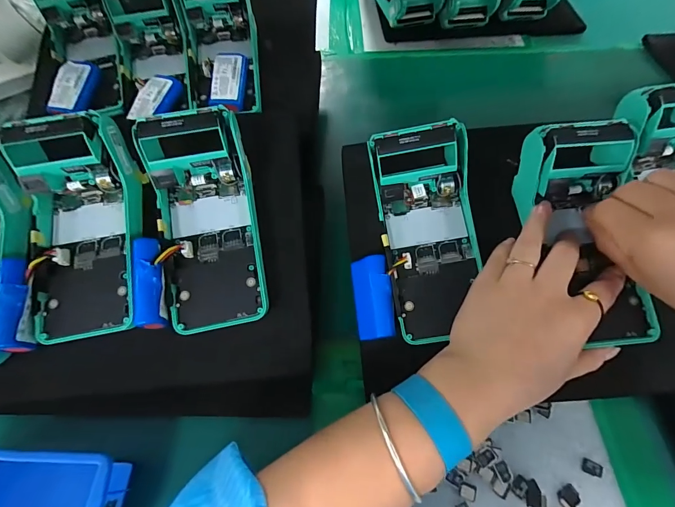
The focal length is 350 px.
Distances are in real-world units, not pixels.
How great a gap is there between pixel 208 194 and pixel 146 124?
0.070m

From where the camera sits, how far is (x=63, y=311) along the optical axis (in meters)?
0.288

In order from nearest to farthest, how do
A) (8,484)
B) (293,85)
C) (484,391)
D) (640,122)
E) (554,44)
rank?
(484,391)
(640,122)
(8,484)
(293,85)
(554,44)

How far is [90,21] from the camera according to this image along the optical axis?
16.66 inches

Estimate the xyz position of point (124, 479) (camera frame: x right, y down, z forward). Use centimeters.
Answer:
(-17.2, 18.3, 29.1)

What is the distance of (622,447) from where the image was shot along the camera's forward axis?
11.57 inches

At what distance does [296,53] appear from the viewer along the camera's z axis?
16.91 inches

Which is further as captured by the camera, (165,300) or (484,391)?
(165,300)

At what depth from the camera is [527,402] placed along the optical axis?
0.225 m

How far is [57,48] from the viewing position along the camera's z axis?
1.387ft

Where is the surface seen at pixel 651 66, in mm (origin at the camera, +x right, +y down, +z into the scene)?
(477, -284, 515)

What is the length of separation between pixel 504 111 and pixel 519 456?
538 mm

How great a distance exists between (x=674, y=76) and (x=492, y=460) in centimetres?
62.6

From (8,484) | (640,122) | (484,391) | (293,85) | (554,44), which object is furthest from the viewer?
(554,44)

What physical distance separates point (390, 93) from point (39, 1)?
1.476ft

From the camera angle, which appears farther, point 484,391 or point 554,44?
point 554,44

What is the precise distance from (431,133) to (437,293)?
125 millimetres

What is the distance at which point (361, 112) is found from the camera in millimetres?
545

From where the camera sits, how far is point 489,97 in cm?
59.0

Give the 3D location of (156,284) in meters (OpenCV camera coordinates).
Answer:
(-0.137, 0.023, 0.270)

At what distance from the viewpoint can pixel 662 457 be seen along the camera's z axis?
29.2cm

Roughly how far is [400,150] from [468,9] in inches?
18.36

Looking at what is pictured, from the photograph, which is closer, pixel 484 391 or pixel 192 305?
pixel 484 391
